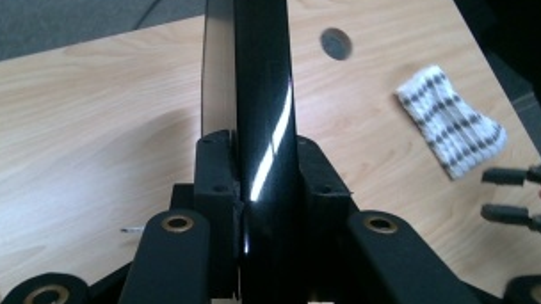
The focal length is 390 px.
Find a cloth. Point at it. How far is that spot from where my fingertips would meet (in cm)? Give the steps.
Where the fingertips would meet: at (249, 164), depth ≈ 11.2 cm
Cloth: at (465, 137), depth ≈ 50.9 cm
Ahead = object depth − fingertip depth = 50.9 − 11.2 = 39.7 cm
Right of the fingertips ≈ 32.2 cm
Down from the fingertips ≈ -2.9 cm
Straight-line distance = √(ahead² + right² + down²) = √(39.7² + 32.2² + (-2.9)²) = 51.2 cm
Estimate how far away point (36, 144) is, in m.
0.388
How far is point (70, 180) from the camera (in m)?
0.389
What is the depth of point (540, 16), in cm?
104.5
